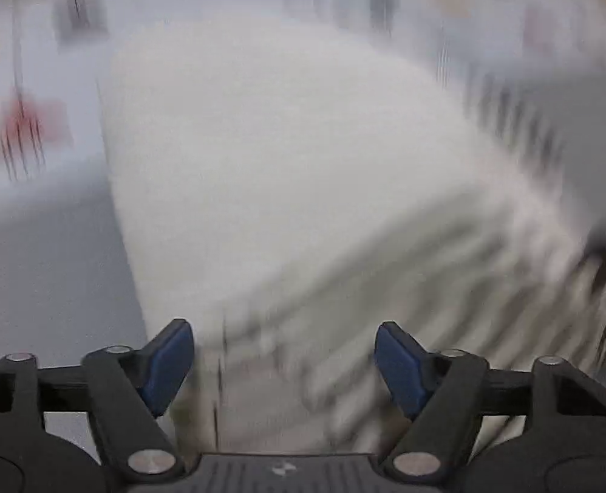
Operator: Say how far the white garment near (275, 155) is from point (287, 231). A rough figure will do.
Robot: 4 cm
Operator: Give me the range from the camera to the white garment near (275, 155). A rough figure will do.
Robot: 20 cm
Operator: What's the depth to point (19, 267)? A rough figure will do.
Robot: 24 cm
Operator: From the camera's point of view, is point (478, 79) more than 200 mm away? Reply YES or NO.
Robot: YES
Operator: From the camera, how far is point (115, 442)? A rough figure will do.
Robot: 6 cm
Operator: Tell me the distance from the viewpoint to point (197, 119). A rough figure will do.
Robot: 21 cm
